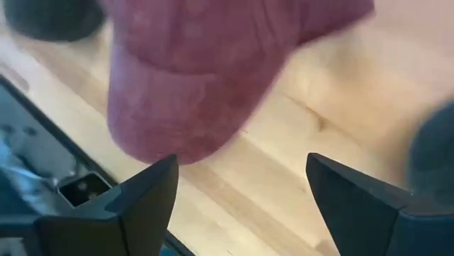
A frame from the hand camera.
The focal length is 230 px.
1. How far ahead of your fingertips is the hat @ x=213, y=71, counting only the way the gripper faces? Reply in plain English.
Something like 0.072 m.
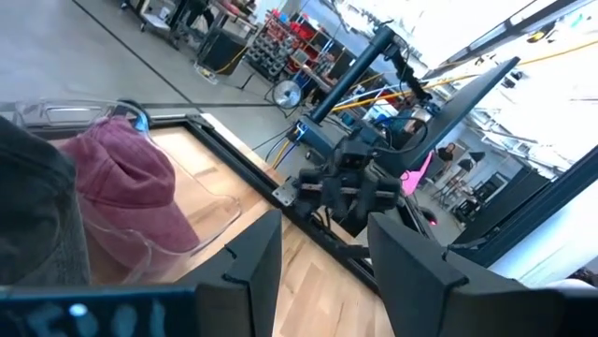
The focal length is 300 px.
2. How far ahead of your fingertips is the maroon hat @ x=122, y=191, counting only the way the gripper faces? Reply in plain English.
Something like 0.217 m.
